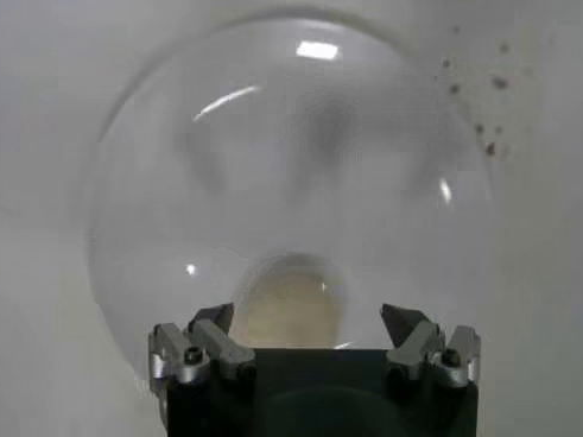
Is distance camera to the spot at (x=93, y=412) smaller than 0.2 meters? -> no
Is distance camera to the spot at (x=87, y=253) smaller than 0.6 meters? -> yes
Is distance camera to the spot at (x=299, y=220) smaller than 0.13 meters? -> no
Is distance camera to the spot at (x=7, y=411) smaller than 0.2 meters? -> no
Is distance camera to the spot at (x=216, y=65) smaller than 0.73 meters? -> yes
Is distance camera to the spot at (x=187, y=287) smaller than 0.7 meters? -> yes
